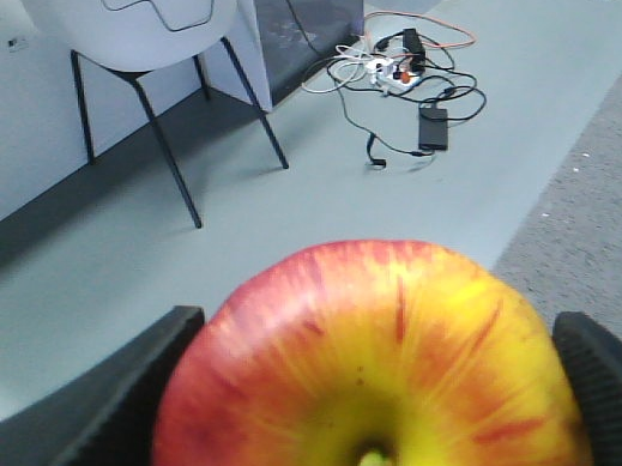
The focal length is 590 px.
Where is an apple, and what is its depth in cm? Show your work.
Position in the image: (374, 375)
Edges: (173, 374), (565, 374)
Apparent span = 565 - 173 = 392 px
Real span ~ 6.2 cm
Depth = focal length * real span / apparent span = 590 * 6.2 / 392 = 9.3 cm
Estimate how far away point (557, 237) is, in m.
0.62
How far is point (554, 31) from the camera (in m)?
2.54
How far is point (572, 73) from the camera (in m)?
2.32
